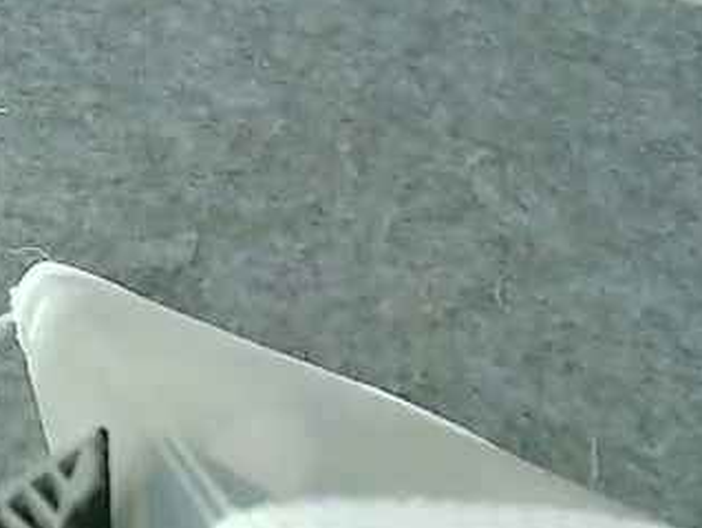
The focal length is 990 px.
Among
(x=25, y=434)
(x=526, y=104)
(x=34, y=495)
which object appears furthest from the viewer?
(x=526, y=104)

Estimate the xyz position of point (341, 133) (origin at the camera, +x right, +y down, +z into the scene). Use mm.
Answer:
(-4, -44, 343)

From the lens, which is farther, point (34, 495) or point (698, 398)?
point (698, 398)

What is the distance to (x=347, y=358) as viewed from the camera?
297mm

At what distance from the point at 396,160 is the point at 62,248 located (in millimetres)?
115

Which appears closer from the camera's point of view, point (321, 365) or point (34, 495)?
point (34, 495)

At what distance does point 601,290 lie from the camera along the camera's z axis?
327 mm

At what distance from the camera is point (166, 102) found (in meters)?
0.34

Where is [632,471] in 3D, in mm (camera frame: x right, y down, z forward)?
(80, 60, 293)

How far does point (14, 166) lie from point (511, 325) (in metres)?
0.16

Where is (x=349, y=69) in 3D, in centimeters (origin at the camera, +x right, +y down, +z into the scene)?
(-0.1, -6.8, 35.9)

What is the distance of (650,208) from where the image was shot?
1.145ft

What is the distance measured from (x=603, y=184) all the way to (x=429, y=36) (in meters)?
0.08

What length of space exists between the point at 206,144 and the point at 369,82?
0.07 m

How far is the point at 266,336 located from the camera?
29.6 cm

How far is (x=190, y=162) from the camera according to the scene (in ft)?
1.07

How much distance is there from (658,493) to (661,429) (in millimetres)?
20

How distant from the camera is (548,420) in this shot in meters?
0.30

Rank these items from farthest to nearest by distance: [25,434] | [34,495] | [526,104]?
1. [526,104]
2. [25,434]
3. [34,495]

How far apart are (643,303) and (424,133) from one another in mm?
90

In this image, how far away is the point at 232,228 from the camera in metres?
0.32

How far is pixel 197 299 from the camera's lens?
29.8 centimetres

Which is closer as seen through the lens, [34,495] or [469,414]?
[34,495]
